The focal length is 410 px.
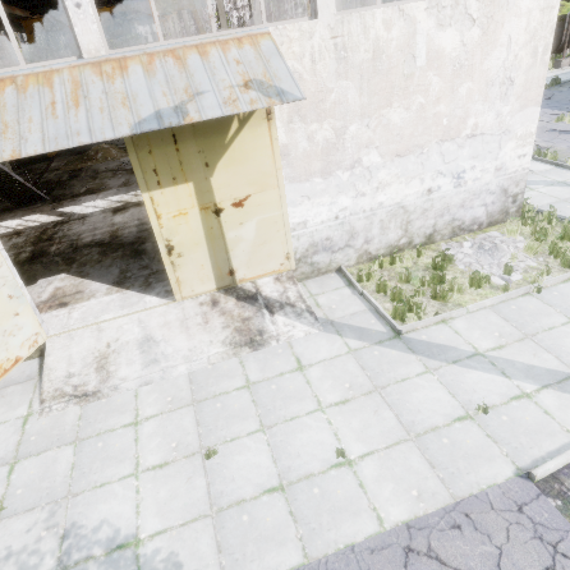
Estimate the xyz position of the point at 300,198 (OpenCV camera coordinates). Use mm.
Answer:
(339, -1894, 8872)

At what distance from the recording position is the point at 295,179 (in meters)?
8.61

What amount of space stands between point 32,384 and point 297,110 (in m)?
7.57

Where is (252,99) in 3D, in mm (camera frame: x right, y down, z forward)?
(-506, -2865, 6164)

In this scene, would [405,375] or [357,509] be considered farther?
[405,375]

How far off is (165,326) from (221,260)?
1868mm

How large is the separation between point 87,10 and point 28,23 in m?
20.8

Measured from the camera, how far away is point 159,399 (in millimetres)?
7373

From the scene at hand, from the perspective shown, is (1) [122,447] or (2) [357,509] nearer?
(2) [357,509]

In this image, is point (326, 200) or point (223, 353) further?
point (326, 200)

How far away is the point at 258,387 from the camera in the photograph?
732 centimetres

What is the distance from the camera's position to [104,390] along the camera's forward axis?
7.67 m

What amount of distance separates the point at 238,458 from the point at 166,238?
4.50m

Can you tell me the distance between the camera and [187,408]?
23.4 feet

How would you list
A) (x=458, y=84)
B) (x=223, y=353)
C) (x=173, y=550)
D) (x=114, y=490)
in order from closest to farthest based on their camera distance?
(x=173, y=550), (x=114, y=490), (x=223, y=353), (x=458, y=84)

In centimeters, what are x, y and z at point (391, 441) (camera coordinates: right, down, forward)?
(156, 228, 615)

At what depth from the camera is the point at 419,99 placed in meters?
8.58

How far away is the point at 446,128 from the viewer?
30.0ft

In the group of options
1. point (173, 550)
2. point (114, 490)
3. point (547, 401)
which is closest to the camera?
point (173, 550)

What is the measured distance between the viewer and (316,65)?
24.9ft

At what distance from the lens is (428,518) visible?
5.23 meters

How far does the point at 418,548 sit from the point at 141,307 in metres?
6.91

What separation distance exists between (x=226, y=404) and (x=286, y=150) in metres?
5.04
